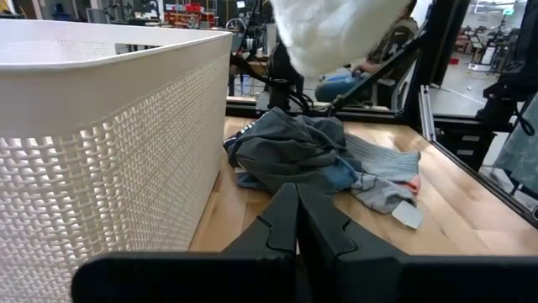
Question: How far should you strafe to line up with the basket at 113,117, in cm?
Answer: left: 8.3

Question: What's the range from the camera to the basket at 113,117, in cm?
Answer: 12.5

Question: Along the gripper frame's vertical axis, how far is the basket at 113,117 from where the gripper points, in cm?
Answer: up: 2.9

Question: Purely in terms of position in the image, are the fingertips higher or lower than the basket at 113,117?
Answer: lower

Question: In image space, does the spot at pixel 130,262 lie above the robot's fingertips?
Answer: no

